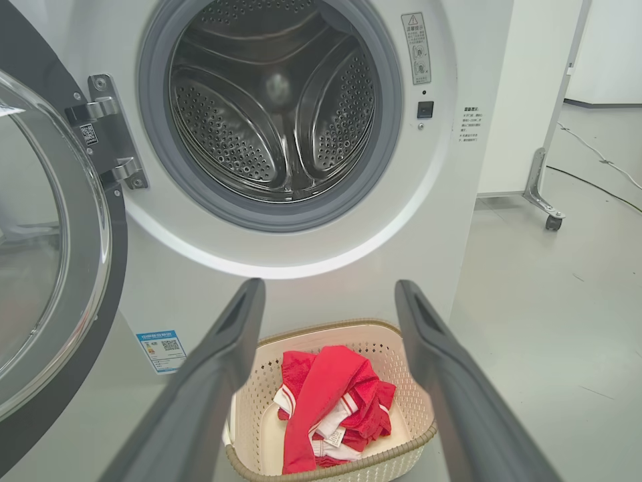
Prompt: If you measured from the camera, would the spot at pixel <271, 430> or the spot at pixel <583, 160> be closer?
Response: The spot at pixel <271, 430>.

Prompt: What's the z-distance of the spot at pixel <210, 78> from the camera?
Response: Roughly 27.6 inches.

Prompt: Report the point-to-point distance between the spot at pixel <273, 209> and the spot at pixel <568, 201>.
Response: Roughly 49.6 inches.

